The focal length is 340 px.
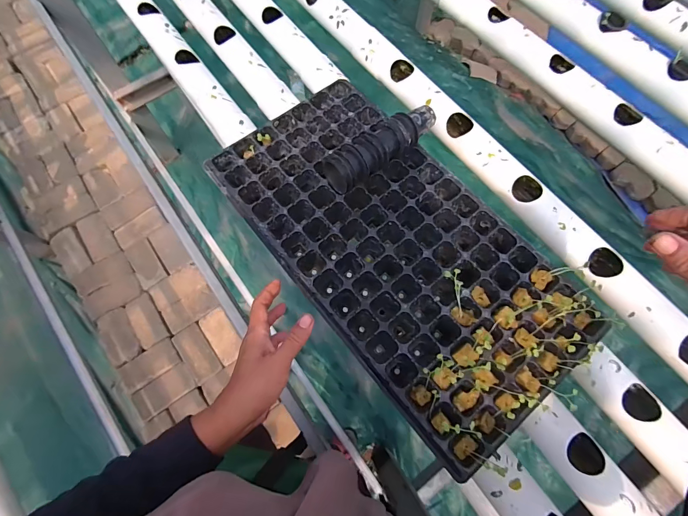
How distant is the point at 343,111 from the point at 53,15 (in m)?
1.029

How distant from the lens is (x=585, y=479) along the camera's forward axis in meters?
0.403

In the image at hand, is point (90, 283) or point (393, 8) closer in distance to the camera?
point (90, 283)

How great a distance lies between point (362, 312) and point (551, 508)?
12.27 inches

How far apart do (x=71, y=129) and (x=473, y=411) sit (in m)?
2.113

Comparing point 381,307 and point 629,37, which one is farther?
point 629,37

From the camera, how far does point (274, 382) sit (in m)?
0.320

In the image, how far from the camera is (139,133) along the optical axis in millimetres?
1342

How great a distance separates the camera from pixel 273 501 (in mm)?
258

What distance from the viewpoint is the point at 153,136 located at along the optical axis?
4.735 ft

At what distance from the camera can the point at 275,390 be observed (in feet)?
1.049

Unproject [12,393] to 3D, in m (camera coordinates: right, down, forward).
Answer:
(-1.355, 0.554, 1.405)

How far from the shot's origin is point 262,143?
52.3 centimetres

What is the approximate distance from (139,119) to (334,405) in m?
1.323

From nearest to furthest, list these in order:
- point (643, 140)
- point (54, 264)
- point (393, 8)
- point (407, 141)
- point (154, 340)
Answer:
point (407, 141), point (643, 140), point (154, 340), point (54, 264), point (393, 8)

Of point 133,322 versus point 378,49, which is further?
point 133,322

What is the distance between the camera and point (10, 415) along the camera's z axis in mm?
1384

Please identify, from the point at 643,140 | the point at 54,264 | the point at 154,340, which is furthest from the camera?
the point at 54,264

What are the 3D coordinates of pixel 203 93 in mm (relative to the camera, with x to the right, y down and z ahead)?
(-244, -284, 596)

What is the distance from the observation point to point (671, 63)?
619mm

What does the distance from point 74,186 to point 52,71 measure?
0.801 meters

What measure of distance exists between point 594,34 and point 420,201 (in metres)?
0.564

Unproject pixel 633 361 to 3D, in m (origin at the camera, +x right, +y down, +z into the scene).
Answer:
(1.133, 0.404, 1.346)
